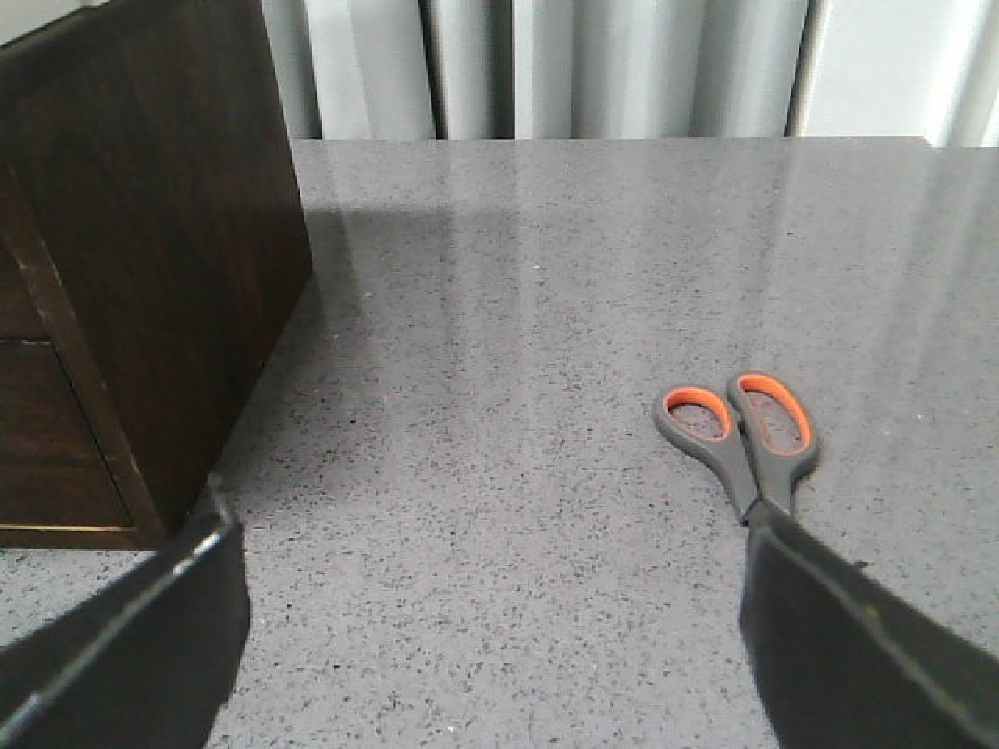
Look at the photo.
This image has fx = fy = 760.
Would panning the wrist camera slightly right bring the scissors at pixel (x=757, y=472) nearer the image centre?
yes
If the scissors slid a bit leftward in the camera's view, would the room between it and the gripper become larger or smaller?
smaller
